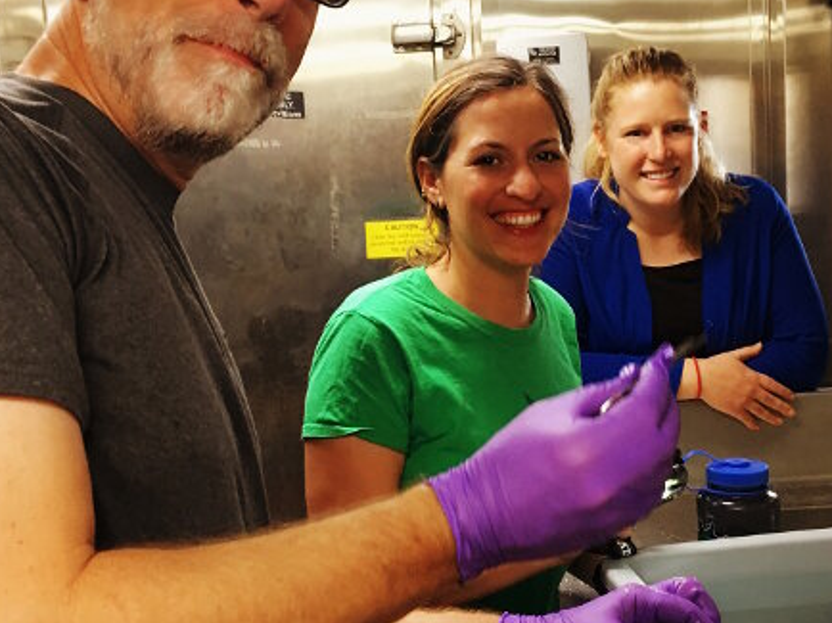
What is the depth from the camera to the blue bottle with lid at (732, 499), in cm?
173.9
